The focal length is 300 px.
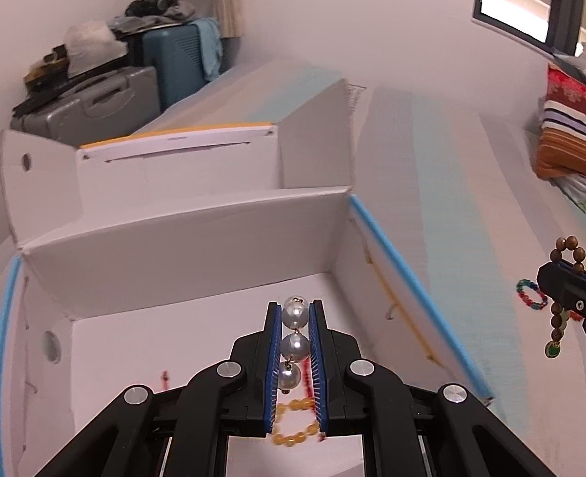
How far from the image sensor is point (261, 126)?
18.83 inches

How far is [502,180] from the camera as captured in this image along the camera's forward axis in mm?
671

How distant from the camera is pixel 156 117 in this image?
85.2 centimetres

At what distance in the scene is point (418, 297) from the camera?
0.212 metres

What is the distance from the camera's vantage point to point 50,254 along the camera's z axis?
20.9cm

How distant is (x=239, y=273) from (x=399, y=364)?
0.188 meters

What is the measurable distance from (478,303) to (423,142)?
1.819 feet

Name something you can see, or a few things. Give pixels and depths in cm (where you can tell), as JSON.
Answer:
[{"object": "wooden beads", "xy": [557, 311]}, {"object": "pearl strand", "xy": [293, 344]}, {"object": "open white box", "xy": [178, 262], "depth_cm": 27.7}, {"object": "yellow bead bracelet", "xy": [293, 423]}]

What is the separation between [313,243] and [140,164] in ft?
0.990

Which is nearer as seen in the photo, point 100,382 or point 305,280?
point 100,382

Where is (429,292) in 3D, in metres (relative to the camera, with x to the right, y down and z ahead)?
(0.176, 0.069, 0.357)

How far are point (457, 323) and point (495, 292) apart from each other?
10.3cm

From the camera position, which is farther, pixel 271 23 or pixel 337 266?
pixel 271 23

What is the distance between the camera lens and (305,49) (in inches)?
42.65

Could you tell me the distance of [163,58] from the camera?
2.546 feet

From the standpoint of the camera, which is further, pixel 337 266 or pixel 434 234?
pixel 434 234

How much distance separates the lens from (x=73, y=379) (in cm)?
22.5

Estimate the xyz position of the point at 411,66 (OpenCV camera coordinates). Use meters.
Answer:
(0.482, -0.703, 1.011)
